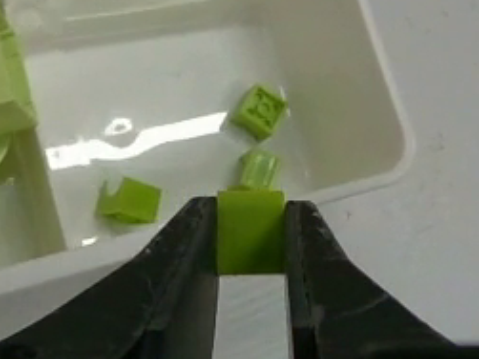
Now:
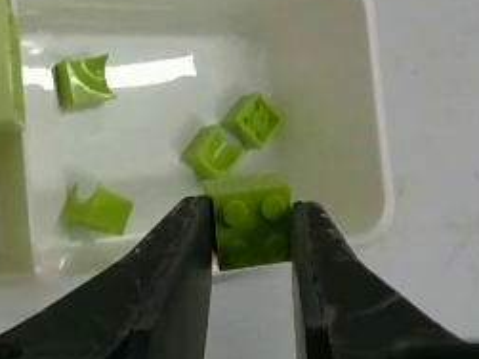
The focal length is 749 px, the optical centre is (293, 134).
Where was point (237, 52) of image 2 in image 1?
[243, 39]
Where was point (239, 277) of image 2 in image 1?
hidden
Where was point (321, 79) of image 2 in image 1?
[323, 42]
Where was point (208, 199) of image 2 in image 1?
on the gripper
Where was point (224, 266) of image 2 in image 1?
moved
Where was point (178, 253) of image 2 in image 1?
on the gripper
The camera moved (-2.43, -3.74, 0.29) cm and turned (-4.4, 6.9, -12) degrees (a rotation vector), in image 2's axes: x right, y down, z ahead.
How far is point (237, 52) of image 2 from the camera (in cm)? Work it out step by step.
Same point in image 1: (243, 39)
Lens distortion: small
Corrected for the turn = (243, 39) rotated by (4.4, -6.9, 12) degrees = (178, -40)
Parallax in y = -40 - 52 = -92 px
Pixels from centre = -40 - 134 = -174 px
Depth = (focal length * move down - pixels from centre * move ahead) / parallax = (749 * (-3.74) - (-174) * 0.29) / (-92) = (-2801.26 - (-50.46)) / (-92) = -2750.8 / (-92) = 29.9 cm
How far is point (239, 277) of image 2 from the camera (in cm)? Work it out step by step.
Same point in image 1: hidden, so can't triangulate
Depth by eye ~ 29.5 cm
